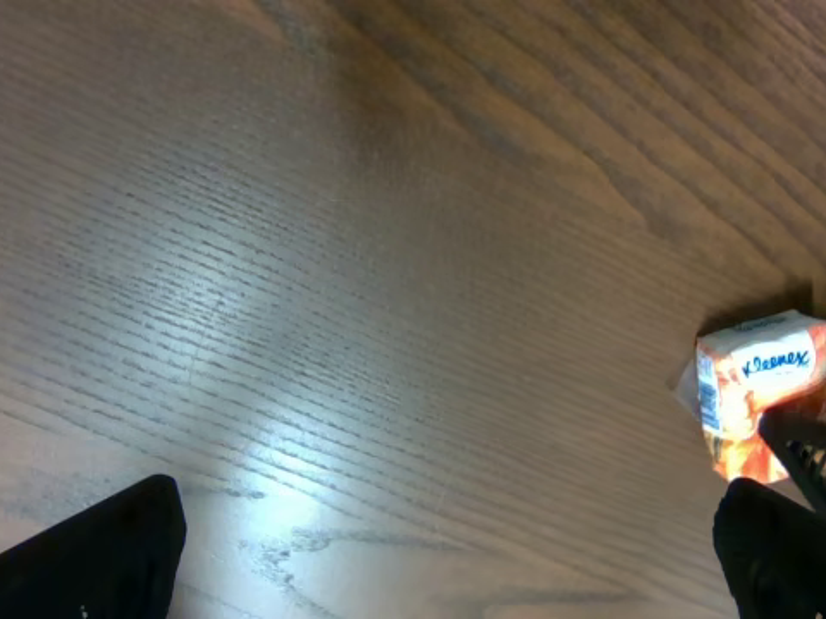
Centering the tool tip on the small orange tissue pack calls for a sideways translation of 5 inches right.
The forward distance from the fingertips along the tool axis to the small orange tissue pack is 5 inches.
